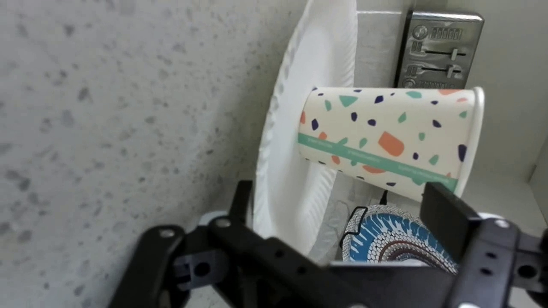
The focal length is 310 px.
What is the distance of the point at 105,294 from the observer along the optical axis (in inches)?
3.75

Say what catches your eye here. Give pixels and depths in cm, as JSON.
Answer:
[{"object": "cup", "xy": [385, 128], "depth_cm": 19.0}]

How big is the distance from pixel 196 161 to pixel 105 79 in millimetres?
50

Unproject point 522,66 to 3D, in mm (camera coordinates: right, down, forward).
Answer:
(816, -294, 1040)

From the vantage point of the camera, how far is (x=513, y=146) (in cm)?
114.2

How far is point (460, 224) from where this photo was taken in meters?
0.13

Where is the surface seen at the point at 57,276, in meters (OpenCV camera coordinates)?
(-0.056, 0.031, 0.080)

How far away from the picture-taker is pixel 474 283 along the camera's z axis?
0.257 feet

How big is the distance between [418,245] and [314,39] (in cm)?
63.3

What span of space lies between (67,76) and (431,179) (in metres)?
0.17

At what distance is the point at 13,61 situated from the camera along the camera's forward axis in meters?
0.06

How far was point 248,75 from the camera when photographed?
148mm

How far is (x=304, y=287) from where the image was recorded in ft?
0.25

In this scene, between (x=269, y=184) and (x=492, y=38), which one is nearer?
(x=269, y=184)

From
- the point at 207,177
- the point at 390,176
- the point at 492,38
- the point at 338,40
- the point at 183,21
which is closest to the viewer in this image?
the point at 183,21

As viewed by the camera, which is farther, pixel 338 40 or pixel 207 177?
pixel 338 40

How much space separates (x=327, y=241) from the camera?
452 mm

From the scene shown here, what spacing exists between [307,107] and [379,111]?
5.3cm
